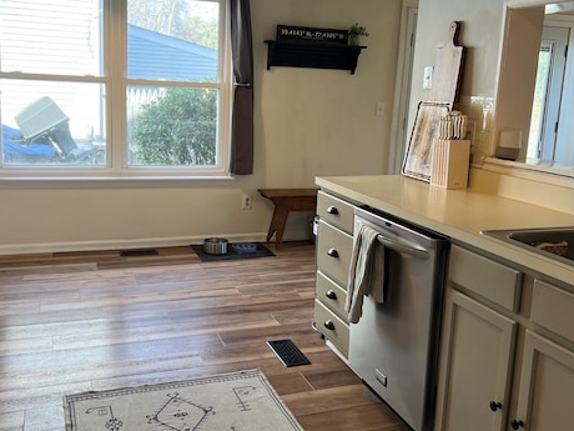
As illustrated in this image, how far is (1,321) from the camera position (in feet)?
10.2

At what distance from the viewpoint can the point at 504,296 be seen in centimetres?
177

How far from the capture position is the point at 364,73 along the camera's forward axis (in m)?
4.93

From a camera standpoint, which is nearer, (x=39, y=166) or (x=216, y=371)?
(x=216, y=371)

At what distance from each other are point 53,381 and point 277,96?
295cm

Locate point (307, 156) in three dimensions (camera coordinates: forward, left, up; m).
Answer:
(4.94, -0.18, 0.51)

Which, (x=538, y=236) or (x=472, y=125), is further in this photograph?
(x=472, y=125)

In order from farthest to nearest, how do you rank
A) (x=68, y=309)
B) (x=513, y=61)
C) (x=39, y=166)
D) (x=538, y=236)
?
(x=39, y=166), (x=68, y=309), (x=513, y=61), (x=538, y=236)

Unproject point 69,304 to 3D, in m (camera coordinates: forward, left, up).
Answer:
(3.38, 1.30, -0.53)

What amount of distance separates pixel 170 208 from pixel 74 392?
2.32 meters

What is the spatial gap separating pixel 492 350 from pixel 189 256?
294 cm

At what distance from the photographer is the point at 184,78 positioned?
176 inches

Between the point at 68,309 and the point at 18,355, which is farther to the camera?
the point at 68,309

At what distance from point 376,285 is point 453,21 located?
4.66 ft

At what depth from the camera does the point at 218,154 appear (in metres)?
4.70

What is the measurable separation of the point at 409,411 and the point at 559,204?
1.00m

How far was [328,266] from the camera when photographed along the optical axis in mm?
2912

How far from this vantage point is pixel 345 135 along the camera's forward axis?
500cm

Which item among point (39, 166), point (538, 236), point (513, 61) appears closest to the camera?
point (538, 236)

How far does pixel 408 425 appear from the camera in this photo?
7.55 ft

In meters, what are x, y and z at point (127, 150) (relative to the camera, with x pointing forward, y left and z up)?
(4.42, 1.25, 0.51)

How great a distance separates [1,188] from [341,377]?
2896 millimetres

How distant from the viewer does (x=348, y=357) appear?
8.99 ft
